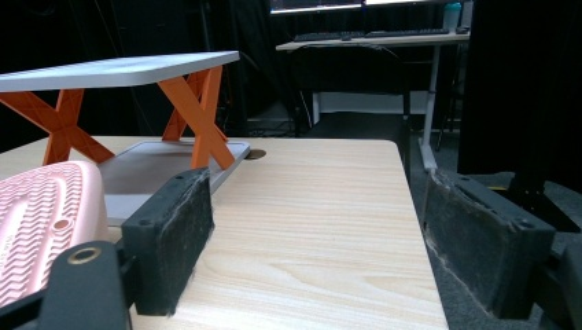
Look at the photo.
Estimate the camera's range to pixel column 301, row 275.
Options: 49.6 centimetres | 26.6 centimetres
26.6 centimetres
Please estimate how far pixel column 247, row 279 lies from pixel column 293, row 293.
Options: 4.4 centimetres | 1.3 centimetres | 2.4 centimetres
4.4 centimetres
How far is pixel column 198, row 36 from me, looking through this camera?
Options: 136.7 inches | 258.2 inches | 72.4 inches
72.4 inches
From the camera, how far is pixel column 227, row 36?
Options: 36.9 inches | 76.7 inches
76.7 inches
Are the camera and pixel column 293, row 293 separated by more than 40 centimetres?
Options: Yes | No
No
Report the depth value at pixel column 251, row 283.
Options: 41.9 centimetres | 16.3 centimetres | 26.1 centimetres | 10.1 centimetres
26.1 centimetres
